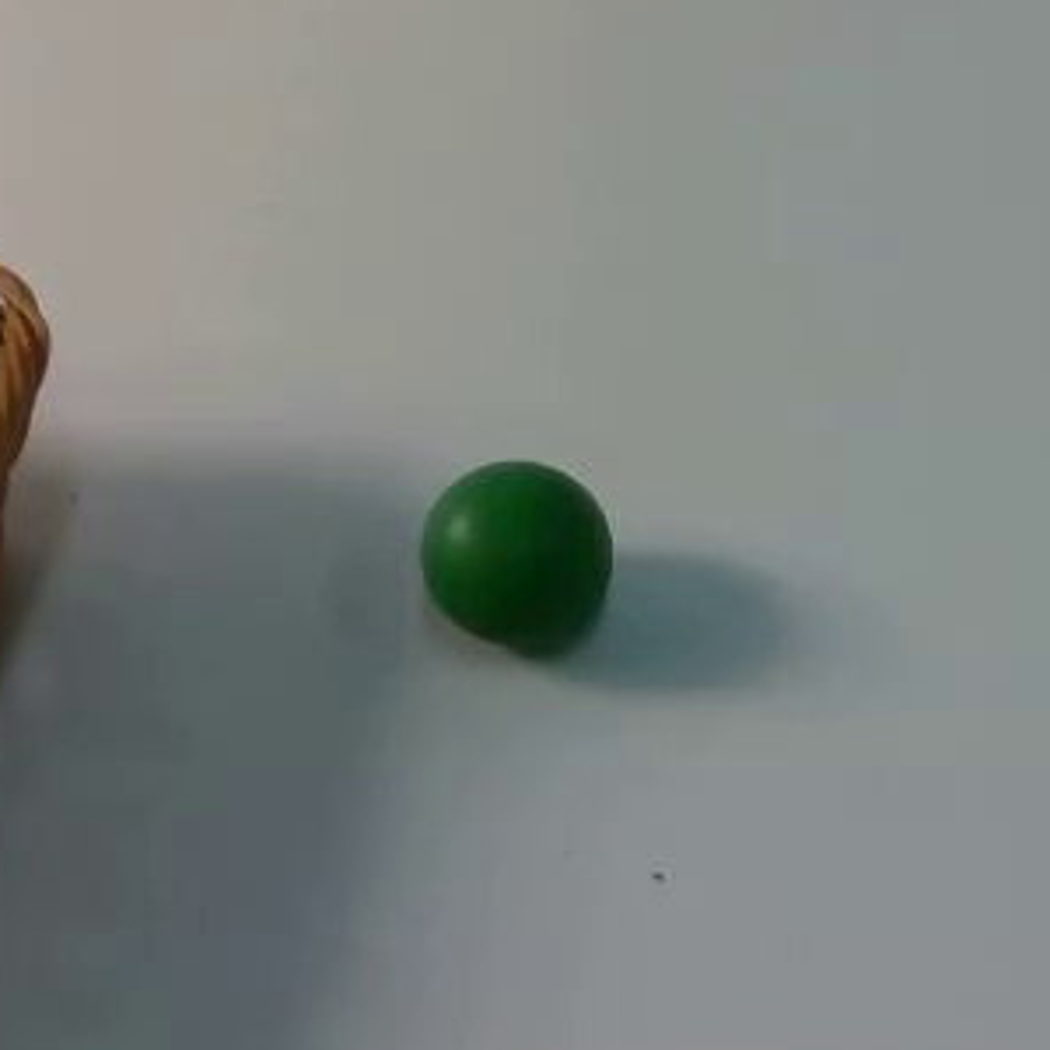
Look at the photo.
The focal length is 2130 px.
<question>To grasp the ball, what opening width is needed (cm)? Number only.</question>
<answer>4.4</answer>
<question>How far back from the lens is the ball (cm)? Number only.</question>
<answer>47.5</answer>
